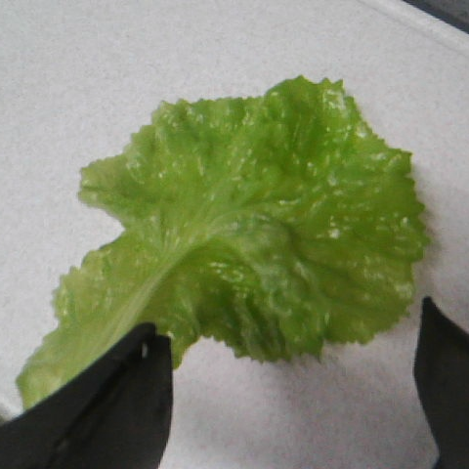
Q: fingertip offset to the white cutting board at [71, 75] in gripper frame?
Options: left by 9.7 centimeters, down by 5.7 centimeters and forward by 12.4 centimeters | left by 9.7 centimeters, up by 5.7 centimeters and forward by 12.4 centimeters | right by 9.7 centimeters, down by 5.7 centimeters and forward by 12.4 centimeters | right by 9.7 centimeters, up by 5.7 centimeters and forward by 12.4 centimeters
left by 9.7 centimeters, up by 5.7 centimeters and forward by 12.4 centimeters
